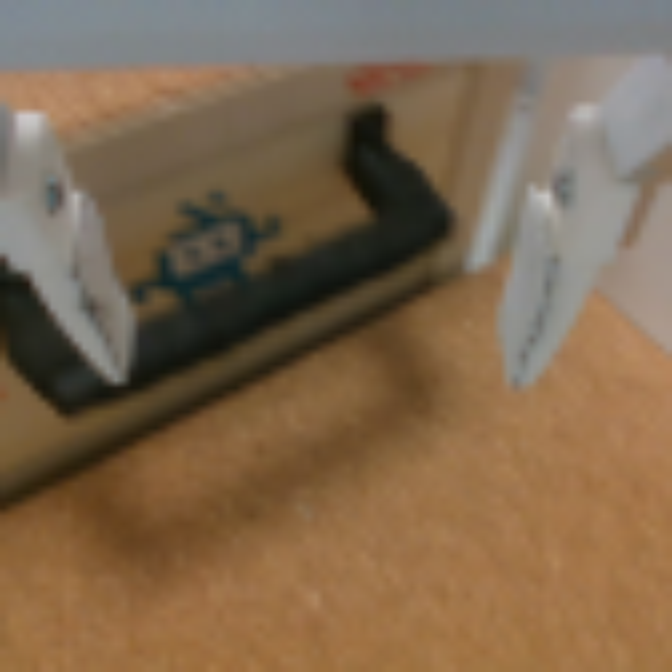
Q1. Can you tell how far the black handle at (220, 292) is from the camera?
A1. 362 millimeters.

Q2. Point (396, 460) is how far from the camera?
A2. 495 millimeters.

